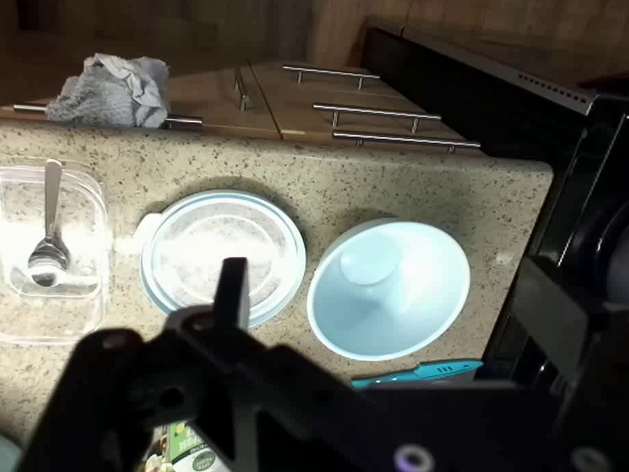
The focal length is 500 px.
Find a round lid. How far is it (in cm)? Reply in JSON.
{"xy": [218, 225], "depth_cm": 56.2}
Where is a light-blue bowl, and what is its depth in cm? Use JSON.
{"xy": [388, 290], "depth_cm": 63.0}
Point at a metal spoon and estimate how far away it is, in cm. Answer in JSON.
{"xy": [48, 259], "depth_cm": 52.5}
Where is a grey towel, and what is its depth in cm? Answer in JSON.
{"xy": [115, 95], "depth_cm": 56.0}
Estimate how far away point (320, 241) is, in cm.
59.6
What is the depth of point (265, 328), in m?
0.647
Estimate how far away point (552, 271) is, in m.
0.144
